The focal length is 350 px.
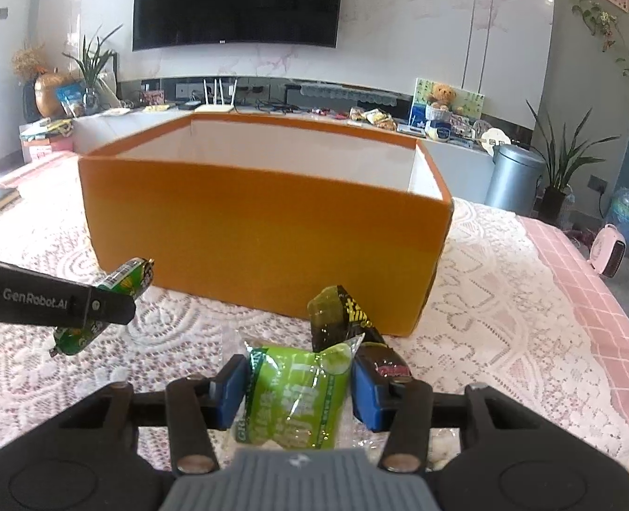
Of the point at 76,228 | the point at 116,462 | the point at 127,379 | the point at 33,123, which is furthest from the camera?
the point at 33,123

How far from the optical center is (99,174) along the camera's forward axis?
0.24 metres

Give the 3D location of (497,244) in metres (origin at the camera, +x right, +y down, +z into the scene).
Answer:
(0.254, -0.018, 0.442)

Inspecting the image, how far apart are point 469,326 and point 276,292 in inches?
6.83

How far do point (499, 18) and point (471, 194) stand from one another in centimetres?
104.5

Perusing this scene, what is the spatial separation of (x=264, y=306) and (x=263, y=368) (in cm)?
16.0

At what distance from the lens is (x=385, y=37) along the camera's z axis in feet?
5.18

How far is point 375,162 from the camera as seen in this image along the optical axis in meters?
0.41

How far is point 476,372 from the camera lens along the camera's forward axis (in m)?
0.24

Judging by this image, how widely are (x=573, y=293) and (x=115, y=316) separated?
482 mm

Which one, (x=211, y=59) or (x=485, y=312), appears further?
(x=211, y=59)

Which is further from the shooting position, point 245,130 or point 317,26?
point 317,26

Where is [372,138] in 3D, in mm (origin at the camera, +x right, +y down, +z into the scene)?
(68, -139, 394)

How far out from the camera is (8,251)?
306 millimetres

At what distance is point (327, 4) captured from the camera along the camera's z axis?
4.722 feet

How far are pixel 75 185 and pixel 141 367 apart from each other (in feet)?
1.43

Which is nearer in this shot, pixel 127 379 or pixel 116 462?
pixel 116 462

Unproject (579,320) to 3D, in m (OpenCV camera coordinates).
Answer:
(0.303, 0.068, 0.311)

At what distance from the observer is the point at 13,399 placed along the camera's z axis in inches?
6.38

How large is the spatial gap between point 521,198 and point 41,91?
9.598 ft

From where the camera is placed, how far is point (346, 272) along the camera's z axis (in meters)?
0.24

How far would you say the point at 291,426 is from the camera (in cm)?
10.9

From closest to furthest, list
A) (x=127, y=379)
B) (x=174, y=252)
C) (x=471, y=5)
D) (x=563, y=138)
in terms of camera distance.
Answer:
(x=127, y=379) < (x=174, y=252) < (x=471, y=5) < (x=563, y=138)
